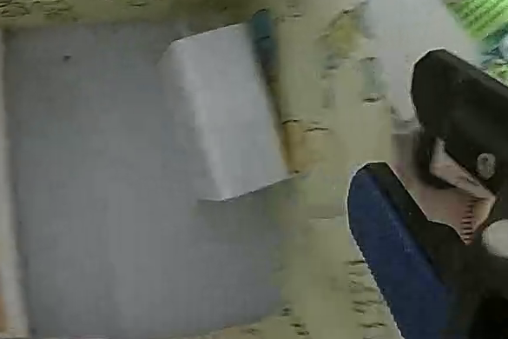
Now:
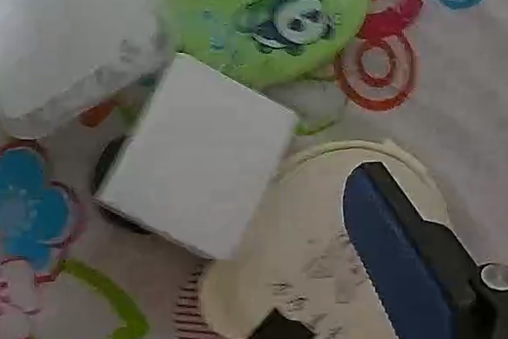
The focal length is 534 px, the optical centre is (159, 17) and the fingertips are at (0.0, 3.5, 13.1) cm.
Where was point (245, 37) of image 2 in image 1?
[489, 58]
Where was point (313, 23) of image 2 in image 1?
out of view
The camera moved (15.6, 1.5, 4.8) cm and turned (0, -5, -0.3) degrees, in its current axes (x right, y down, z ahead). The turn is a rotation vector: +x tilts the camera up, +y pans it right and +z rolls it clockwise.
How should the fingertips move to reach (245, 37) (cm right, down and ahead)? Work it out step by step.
In image 1: (489, 58)
Lens distortion: too large to triangulate
Estimated depth ≈ 16.7 cm
Right of the camera = (x - centre x) · depth / focal length = (245 - 159) · 16.7 / 534 = 2.7 cm
Down from the camera = (y - centre y) · depth / focal length = (37 - 17) · 16.7 / 534 = 0.6 cm
Offset = (right, down, depth) - fingertips = (2.7, 0.6, 16.7) - (0.0, 3.5, 13.1) = (2.7, -2.9, 3.6) cm
Between the fingers? no
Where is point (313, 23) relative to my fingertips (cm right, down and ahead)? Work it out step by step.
In image 1: out of view, so can't triangulate
Estimated depth ≈ 16.7 cm
Right of the camera ≈ 5.0 cm
Down from the camera ≈ 0.2 cm
Offset = (right, down, depth) - fingertips = (5.0, 0.2, 16.7) - (0.0, 3.5, 13.1) = (5.0, -3.3, 3.6) cm
Between the fingers? no
